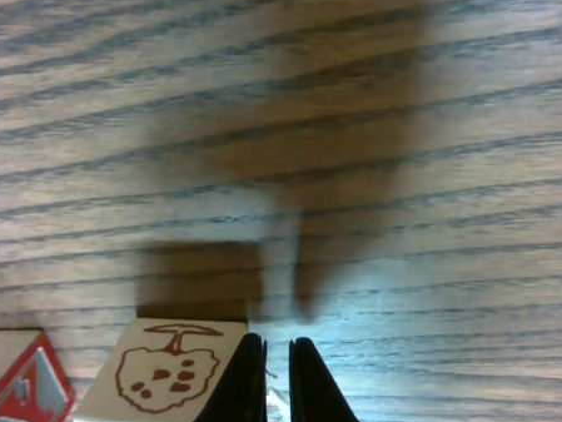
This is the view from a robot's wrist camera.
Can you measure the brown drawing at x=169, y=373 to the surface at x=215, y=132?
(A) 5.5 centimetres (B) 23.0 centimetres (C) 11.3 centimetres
(A)
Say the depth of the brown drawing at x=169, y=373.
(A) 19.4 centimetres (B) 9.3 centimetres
(B)
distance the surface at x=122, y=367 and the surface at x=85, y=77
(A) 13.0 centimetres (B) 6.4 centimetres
(B)
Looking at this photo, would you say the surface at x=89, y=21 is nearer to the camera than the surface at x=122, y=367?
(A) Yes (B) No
(A)
